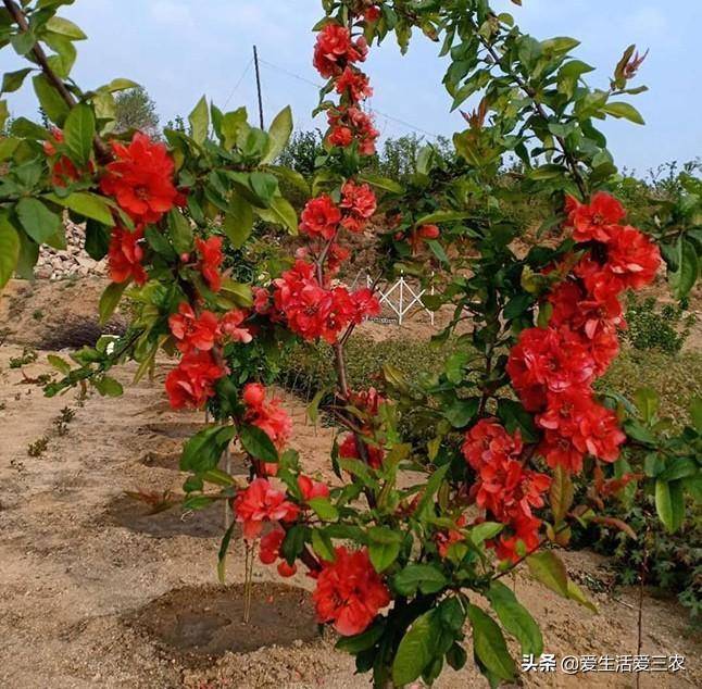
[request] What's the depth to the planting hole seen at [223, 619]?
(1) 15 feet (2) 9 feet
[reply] 2
